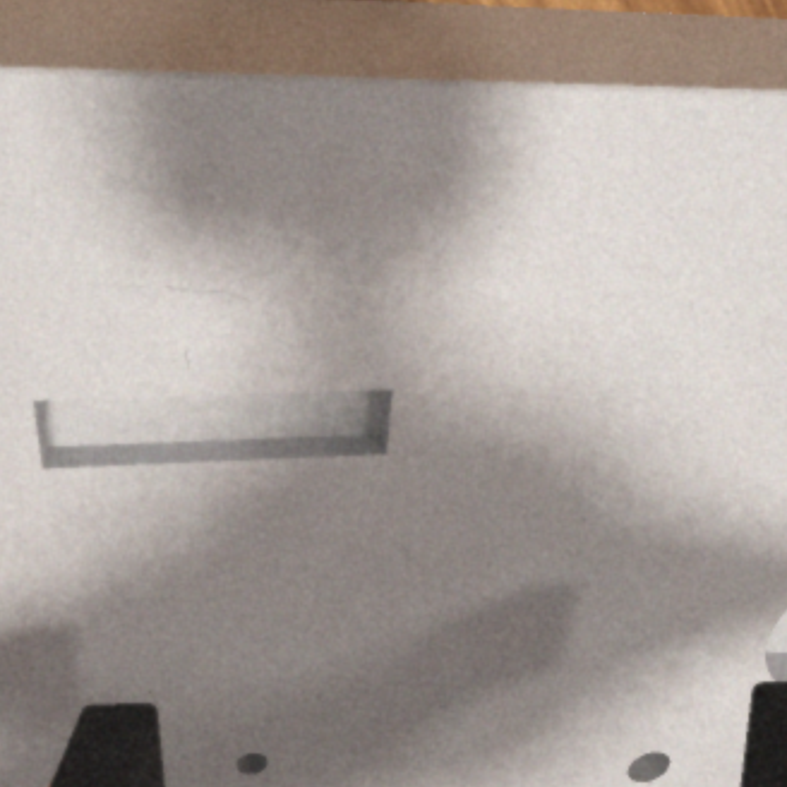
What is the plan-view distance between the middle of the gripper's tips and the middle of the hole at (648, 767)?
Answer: 6.0 cm
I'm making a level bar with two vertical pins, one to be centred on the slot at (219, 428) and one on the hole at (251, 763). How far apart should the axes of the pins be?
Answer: 5.7 cm
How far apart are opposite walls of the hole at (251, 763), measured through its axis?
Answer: 0.4 cm
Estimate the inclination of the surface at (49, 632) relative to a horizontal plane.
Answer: 0 degrees
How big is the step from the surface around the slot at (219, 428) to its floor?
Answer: 0.4 cm
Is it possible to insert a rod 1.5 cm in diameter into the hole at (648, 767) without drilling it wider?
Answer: No
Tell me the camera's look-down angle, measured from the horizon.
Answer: 58 degrees
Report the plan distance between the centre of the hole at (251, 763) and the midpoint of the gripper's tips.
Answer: 3.8 cm
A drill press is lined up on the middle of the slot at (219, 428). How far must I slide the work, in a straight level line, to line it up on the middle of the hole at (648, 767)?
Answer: 9.4 cm
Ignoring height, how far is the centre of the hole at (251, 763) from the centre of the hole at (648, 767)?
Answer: 6.4 cm
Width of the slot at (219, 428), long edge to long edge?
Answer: 0.9 cm
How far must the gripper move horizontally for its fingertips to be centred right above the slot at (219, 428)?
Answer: 3.4 cm
